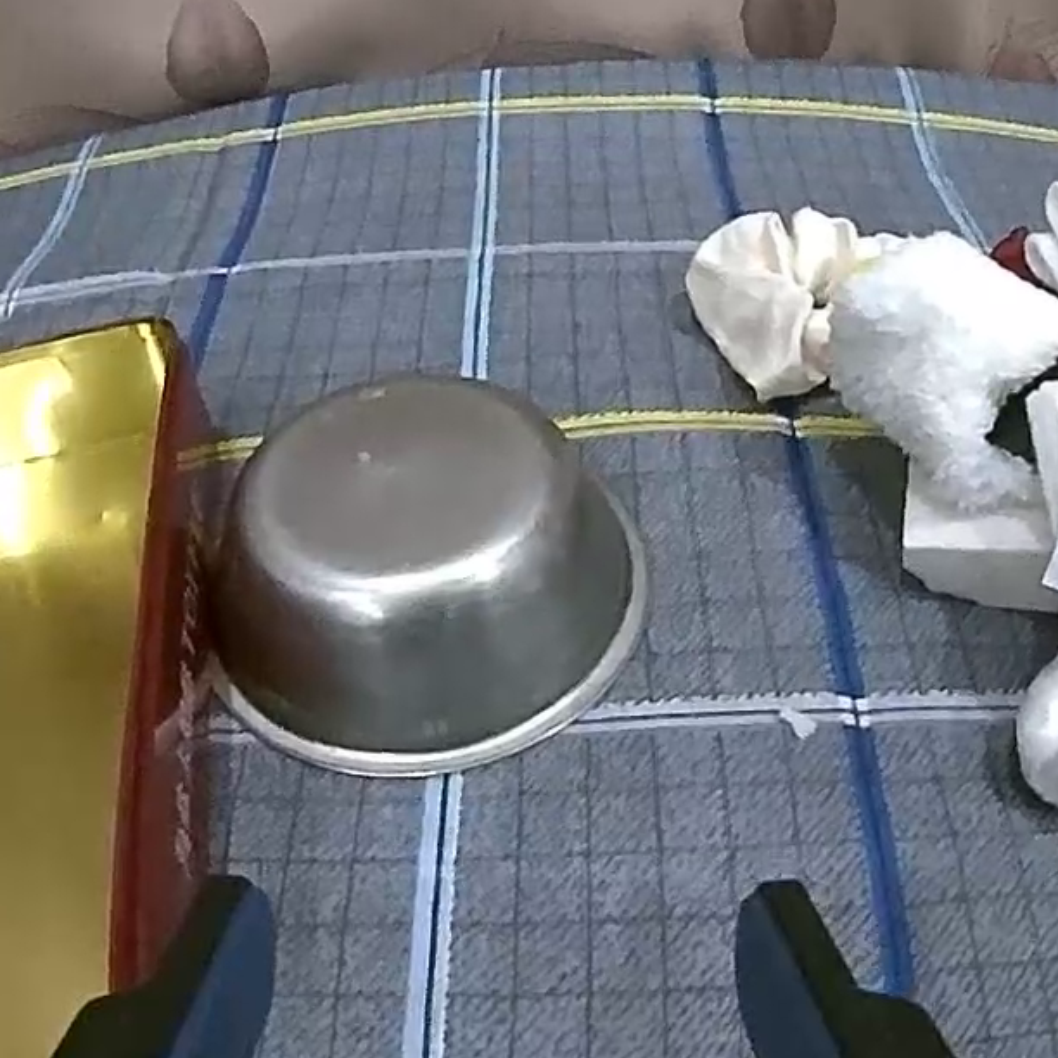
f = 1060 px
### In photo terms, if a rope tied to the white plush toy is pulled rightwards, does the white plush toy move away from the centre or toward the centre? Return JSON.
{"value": "away from the centre"}

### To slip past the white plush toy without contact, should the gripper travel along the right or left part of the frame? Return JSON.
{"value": "left"}

